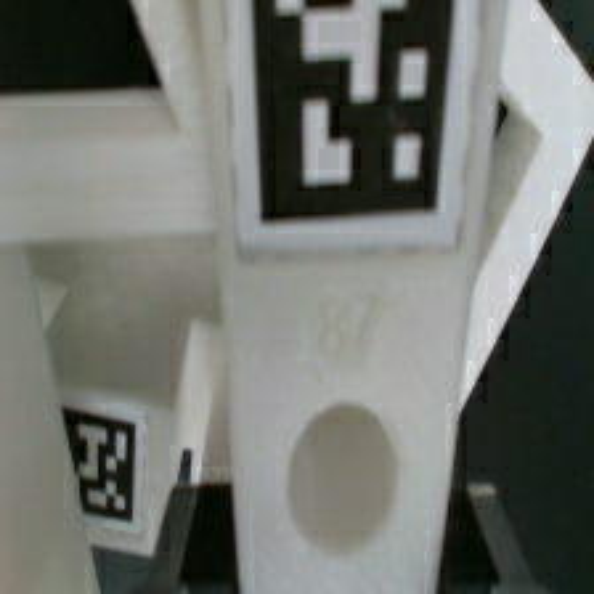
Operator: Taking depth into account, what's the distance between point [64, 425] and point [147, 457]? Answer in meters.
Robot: 0.022 m
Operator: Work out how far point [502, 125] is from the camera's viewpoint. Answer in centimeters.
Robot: 20.4 cm
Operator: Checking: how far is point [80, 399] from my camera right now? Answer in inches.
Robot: 4.4 in
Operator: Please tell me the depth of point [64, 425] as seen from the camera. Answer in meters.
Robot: 0.114 m
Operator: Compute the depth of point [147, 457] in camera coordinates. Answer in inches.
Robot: 4.6 in
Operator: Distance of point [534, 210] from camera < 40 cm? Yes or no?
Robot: Yes
